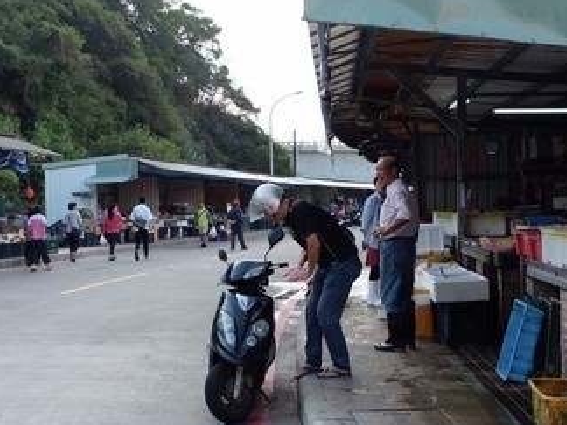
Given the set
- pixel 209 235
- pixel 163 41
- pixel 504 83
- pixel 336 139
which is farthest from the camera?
pixel 163 41

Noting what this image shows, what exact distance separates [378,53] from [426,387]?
337 cm

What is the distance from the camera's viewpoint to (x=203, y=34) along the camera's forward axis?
6390 cm

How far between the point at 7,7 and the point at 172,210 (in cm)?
1385

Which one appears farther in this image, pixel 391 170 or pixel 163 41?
pixel 163 41

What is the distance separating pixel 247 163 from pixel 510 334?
58.6 meters

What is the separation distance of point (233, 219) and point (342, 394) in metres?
22.2

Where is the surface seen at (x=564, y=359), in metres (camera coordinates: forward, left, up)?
(6.63, -2.20, -1.15)

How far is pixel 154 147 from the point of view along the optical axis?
4665 cm

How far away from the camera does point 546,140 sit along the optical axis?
12.6 metres

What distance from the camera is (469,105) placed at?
11733mm

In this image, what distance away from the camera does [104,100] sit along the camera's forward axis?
47542 mm

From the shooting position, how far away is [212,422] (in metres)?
6.48

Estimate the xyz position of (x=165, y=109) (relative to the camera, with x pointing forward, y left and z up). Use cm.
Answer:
(5363, 762, 666)

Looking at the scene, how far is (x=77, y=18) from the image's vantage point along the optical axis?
4838cm

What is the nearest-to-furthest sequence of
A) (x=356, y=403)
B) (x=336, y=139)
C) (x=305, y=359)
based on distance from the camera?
(x=356, y=403)
(x=305, y=359)
(x=336, y=139)

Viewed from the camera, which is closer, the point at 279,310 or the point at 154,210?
the point at 279,310

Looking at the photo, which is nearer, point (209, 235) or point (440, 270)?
point (440, 270)

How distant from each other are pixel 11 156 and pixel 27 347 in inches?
570

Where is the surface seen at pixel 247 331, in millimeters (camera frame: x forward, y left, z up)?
(6441, 277, -915)

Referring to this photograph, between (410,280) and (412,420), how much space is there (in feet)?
8.04

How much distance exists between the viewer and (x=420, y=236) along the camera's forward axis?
1072 centimetres

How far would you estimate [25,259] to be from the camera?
22.5 meters
